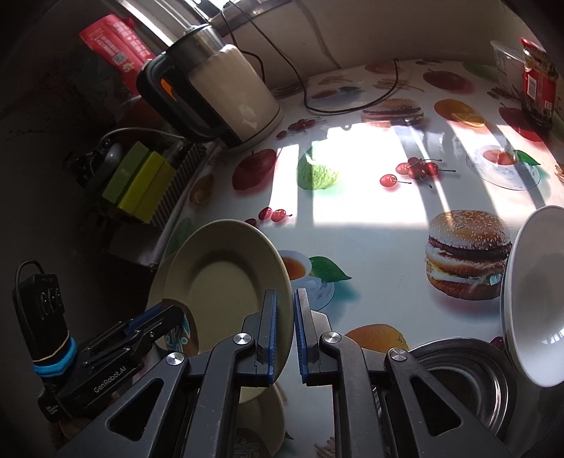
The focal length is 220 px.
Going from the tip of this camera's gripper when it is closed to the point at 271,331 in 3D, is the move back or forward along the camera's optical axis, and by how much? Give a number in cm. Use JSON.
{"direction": "back", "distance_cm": 4.1}

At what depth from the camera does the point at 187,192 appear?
17.20 inches

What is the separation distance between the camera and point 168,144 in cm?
45.3

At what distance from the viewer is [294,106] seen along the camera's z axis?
0.36m

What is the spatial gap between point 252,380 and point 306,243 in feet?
0.54

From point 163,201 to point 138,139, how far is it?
19.6 centimetres

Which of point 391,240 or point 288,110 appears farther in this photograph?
point 288,110

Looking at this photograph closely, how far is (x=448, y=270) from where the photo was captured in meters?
0.14

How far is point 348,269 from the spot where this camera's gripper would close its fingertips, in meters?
0.08

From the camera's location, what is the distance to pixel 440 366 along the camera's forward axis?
97mm

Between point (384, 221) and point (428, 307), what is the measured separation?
89mm

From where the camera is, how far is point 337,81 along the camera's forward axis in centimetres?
33.8

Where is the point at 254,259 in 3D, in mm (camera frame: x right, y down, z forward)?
(-19, 13, 149)

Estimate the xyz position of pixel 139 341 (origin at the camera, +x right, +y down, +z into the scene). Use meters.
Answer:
(-0.109, 0.078, 0.127)

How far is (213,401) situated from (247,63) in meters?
0.41

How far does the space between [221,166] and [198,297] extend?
0.922 ft

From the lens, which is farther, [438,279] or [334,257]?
[334,257]

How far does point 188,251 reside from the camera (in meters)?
0.19

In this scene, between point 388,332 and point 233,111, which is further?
point 233,111

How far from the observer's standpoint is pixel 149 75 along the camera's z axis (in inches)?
7.13

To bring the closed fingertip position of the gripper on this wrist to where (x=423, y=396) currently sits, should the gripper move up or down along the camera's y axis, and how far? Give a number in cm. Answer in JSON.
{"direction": "down", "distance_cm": 1.6}

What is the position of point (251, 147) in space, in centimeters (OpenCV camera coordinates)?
(-5.4, -16.6, 36.0)

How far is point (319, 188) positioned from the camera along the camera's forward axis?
24.3 centimetres

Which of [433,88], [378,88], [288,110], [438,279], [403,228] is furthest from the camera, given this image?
[288,110]

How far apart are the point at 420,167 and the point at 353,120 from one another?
13.1 cm

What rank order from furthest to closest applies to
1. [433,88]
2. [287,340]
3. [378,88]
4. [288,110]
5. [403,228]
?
[288,110] > [378,88] > [433,88] > [403,228] > [287,340]

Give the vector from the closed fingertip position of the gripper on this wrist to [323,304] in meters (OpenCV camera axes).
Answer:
(0.036, 0.021, 0.056)
